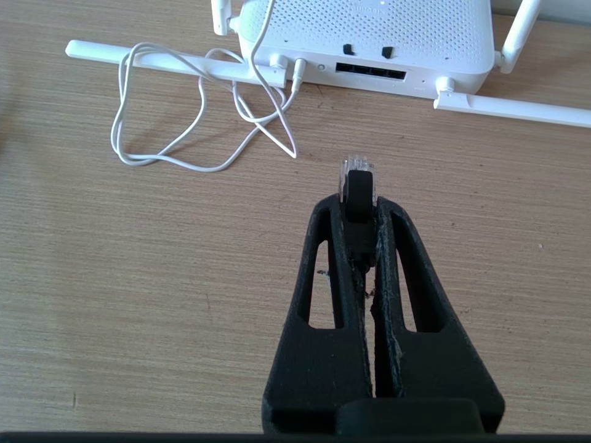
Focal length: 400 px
Check: the router at x=368, y=38 nearer than 0.7 m to camera?

yes

Check: pixel x=152, y=418 nearer than 0.1 m to camera?

no

Check: pixel x=531, y=171 nearer than 0.2 m to camera?

no

Check: pixel x=42, y=86 nearer than 0.78 m to camera?

yes

